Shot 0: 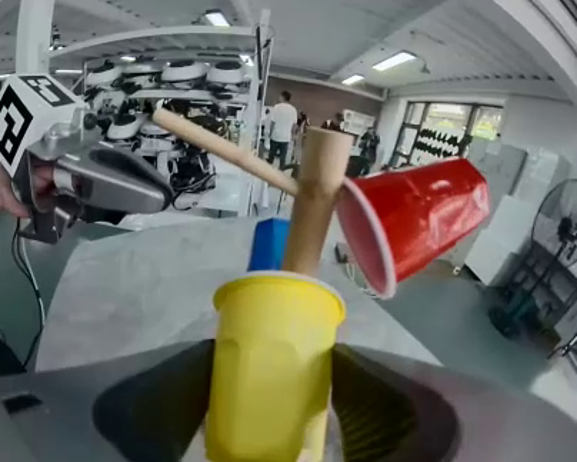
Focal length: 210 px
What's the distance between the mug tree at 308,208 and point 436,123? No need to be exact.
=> 559 centimeters
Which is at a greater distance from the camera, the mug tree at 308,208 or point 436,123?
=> Point 436,123
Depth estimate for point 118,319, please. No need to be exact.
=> 31 centimeters
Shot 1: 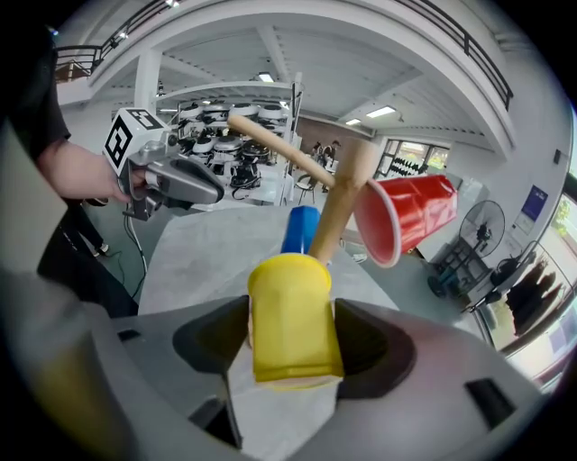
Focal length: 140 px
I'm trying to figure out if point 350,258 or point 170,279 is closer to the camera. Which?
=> Point 170,279
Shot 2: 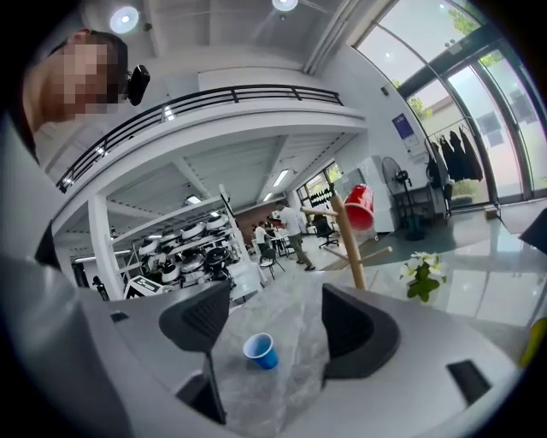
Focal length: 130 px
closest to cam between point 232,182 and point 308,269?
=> Point 308,269
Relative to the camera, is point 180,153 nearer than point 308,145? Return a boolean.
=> True
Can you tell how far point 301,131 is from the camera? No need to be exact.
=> 191 centimeters
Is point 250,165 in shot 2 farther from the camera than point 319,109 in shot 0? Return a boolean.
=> False
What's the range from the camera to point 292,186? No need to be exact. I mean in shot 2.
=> 499 centimeters
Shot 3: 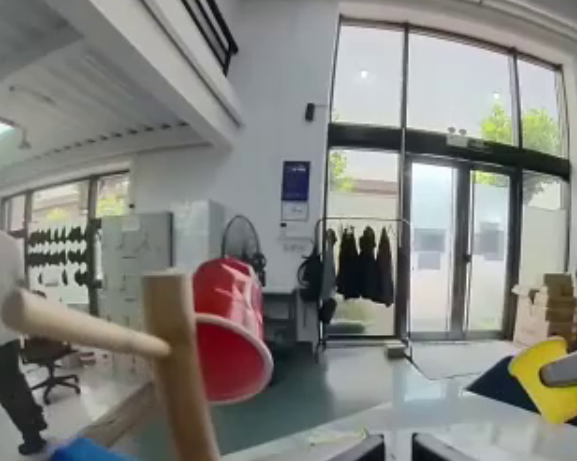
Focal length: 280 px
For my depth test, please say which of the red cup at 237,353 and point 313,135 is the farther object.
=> Point 313,135
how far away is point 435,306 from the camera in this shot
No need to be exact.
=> 312 centimeters
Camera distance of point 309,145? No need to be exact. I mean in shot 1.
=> 472 centimeters
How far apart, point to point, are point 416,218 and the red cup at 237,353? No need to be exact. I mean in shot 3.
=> 353 centimeters
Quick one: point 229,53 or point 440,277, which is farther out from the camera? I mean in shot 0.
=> Point 440,277
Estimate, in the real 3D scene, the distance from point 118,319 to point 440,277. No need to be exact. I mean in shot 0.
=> 268 centimeters
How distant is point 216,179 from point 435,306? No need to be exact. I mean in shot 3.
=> 305 centimeters
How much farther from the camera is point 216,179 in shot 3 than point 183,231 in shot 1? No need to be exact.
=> 301 centimeters
